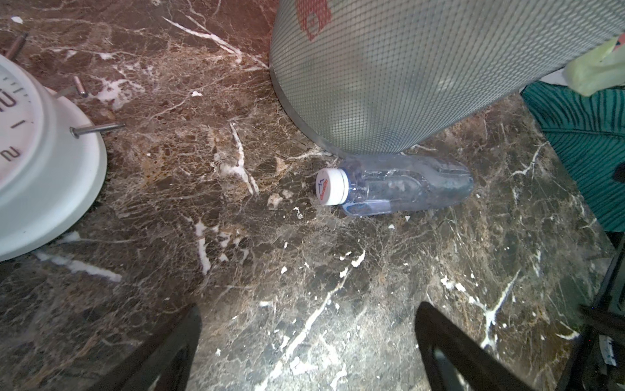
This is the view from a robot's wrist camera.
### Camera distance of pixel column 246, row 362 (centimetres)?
16.4

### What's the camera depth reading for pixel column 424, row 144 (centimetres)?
31.7

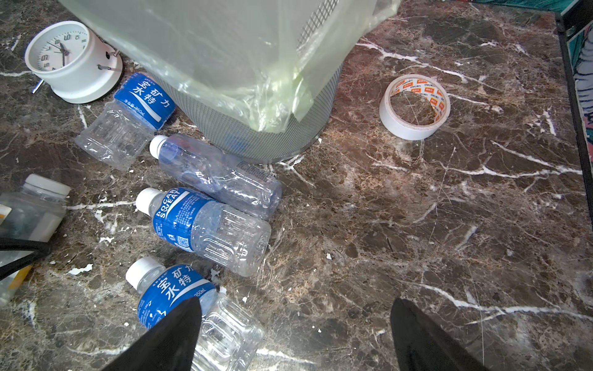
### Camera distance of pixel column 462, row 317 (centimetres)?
24.0

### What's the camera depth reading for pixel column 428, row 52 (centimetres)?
35.3

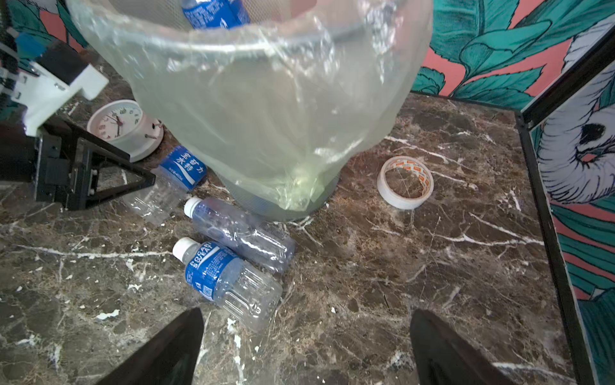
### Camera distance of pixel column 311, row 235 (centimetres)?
36.2

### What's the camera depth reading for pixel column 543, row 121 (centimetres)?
49.2

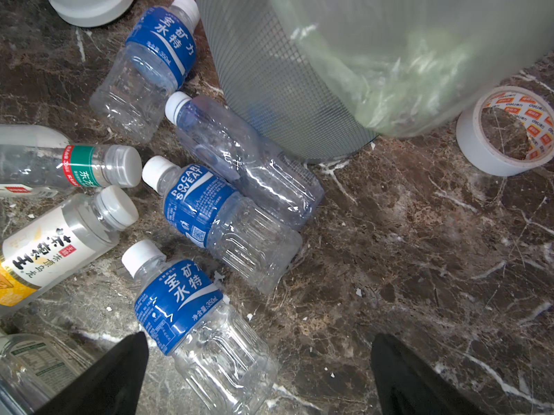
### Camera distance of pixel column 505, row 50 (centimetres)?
10.5

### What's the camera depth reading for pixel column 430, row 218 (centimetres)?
27.1

